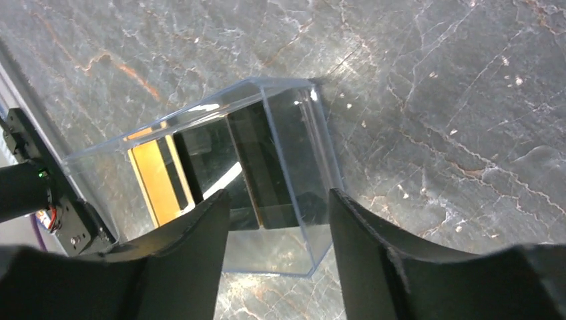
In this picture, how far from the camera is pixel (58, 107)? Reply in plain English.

The depth is 327 mm.

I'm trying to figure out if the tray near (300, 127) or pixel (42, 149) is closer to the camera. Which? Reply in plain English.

The tray near (300, 127).

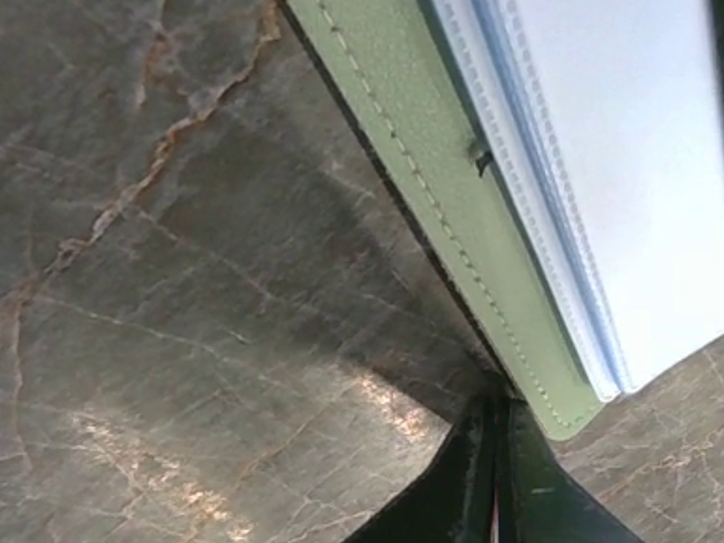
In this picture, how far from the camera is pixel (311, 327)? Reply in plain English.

The depth is 122 mm.

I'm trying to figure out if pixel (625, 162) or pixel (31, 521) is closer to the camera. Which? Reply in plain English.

Pixel (625, 162).

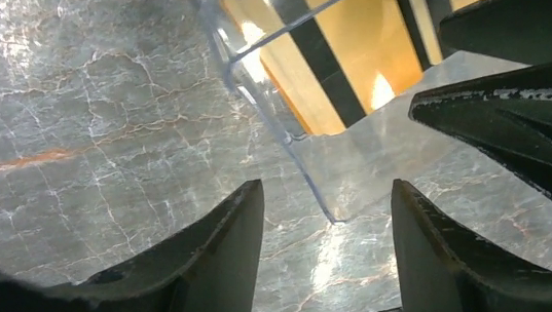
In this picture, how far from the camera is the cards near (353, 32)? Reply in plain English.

The depth is 193 mm.

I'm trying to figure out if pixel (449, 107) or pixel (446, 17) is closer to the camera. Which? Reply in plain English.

Pixel (449, 107).

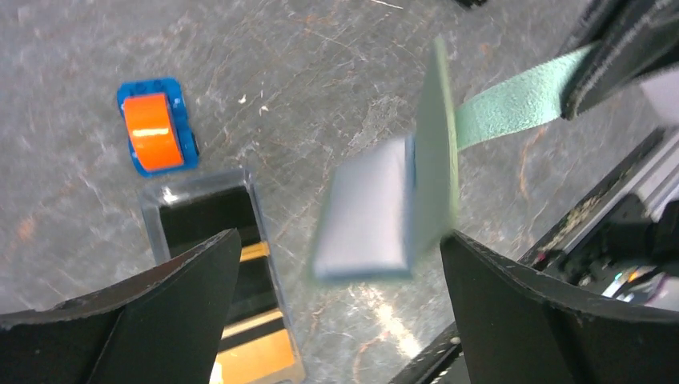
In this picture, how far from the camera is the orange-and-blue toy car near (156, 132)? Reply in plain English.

The depth is 283 mm.

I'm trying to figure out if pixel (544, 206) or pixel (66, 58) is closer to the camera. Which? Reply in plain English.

Pixel (66, 58).

